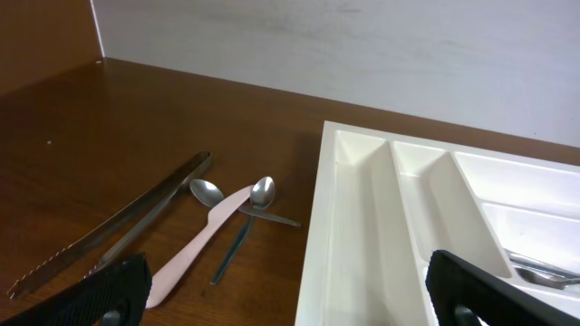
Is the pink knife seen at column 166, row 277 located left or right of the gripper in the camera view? Left.
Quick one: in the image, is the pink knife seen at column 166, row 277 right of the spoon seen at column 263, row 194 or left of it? Left.
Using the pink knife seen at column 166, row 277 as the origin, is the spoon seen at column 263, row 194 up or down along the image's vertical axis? Up.
